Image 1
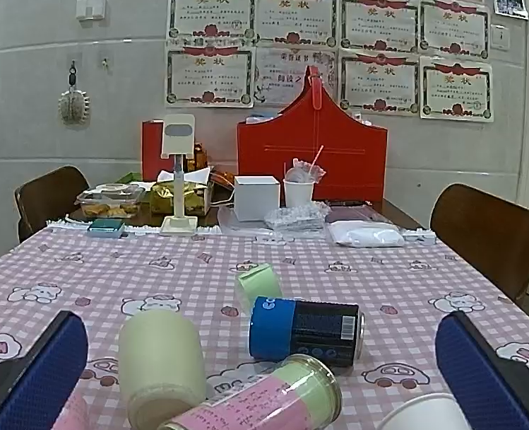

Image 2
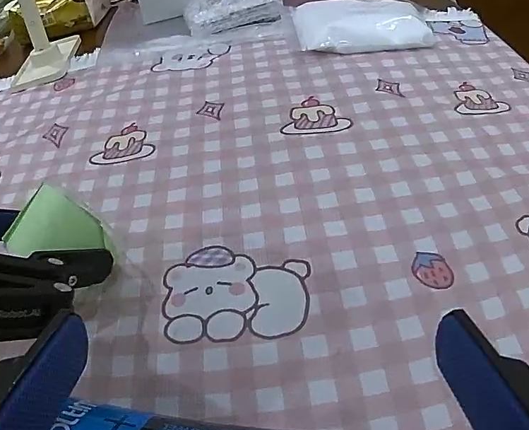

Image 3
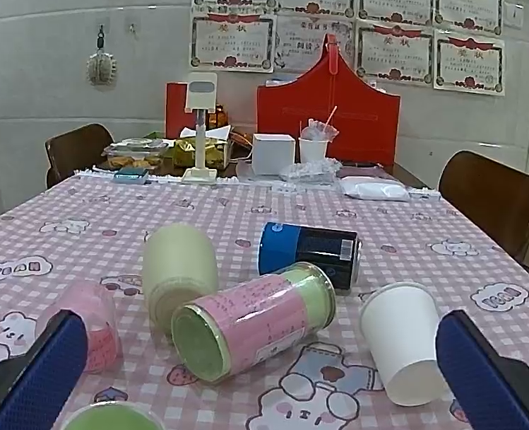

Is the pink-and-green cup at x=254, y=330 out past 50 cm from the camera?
no
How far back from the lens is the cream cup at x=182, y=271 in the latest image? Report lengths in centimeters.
about 38.0 cm
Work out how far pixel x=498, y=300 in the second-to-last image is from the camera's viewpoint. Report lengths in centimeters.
about 20.7 cm
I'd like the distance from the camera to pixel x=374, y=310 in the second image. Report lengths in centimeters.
about 21.5 cm
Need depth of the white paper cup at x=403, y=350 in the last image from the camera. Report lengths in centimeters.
about 30.3 cm
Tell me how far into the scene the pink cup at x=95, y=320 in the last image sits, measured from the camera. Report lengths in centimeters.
about 31.5 cm
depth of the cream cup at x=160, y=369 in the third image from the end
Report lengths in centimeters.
about 31.7 cm
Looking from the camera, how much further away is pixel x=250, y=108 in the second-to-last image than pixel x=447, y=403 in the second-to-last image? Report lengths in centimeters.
about 17.7 cm
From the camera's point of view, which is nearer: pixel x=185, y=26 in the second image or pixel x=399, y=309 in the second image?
pixel x=399, y=309 in the second image
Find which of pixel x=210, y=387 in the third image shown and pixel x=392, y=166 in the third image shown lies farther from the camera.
pixel x=392, y=166 in the third image shown
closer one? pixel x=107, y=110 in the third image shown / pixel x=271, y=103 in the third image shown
pixel x=271, y=103 in the third image shown
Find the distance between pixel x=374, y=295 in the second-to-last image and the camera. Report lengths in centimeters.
about 22.1 cm
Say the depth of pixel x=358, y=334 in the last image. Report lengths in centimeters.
about 41.0 cm
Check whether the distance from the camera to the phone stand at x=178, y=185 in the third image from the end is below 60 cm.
no
